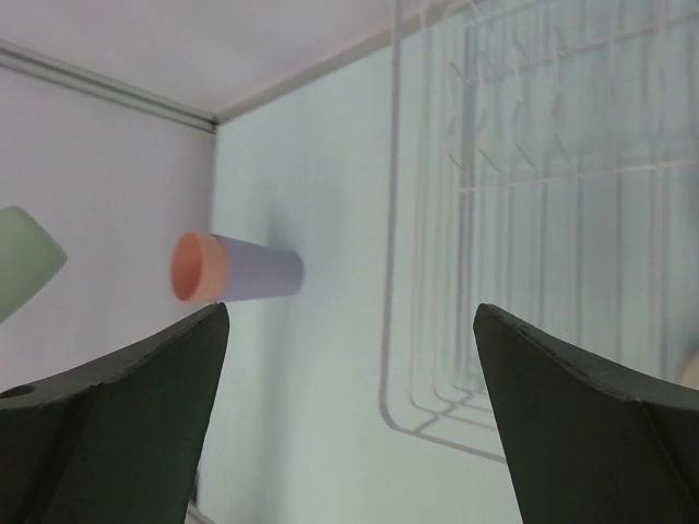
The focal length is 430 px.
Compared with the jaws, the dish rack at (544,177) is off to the right.
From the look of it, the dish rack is 0.383 m from the camera.
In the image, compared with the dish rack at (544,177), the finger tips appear lower.
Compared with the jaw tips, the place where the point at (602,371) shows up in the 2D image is lower.
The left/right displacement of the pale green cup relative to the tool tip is 0.230 m left.
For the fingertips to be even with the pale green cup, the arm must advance 0.115 m.
